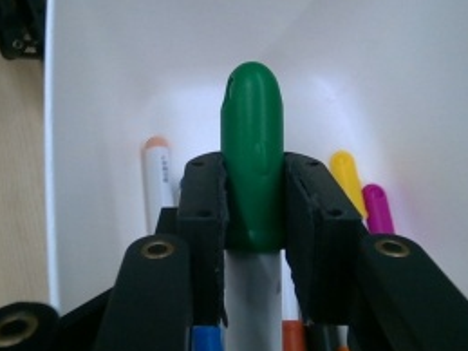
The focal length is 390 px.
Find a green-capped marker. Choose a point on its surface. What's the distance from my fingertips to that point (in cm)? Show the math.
Where the fingertips would meet: pixel (250, 180), depth ~ 11.2 cm
Green-capped marker: pixel (250, 111), depth ~ 10.5 cm
Ahead = object depth - fingertip depth = 10.5 - 11.2 = -0.7 cm
Right of the fingertips ~ -0.1 cm
Down from the fingertips ~ -1.9 cm
Total distance = sqrt(ahead**2 + right**2 + down**2) = sqrt((-0.7)**2 + (-0.1)**2 + (-1.9)**2) = 2.0 cm
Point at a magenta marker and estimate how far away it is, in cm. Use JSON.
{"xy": [376, 199], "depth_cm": 24.3}
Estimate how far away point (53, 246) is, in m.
0.095
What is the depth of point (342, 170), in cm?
25.2
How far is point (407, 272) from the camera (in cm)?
6.1
